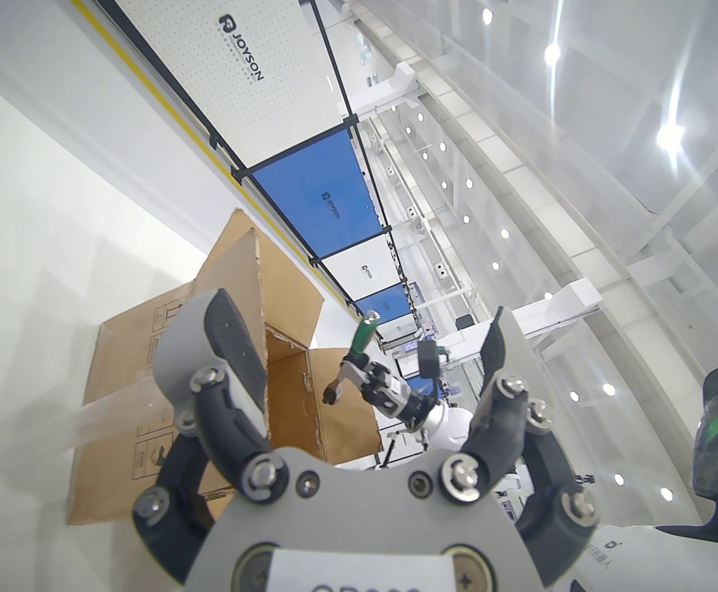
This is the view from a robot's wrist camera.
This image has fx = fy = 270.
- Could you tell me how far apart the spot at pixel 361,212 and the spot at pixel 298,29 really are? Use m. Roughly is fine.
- 1.70 m
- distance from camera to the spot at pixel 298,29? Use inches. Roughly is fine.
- 64 in
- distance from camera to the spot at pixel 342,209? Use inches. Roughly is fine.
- 118 in
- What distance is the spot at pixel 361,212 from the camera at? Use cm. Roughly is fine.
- 312 cm
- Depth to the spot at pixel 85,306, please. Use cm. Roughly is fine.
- 34 cm
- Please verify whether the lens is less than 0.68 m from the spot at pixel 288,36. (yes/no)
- no
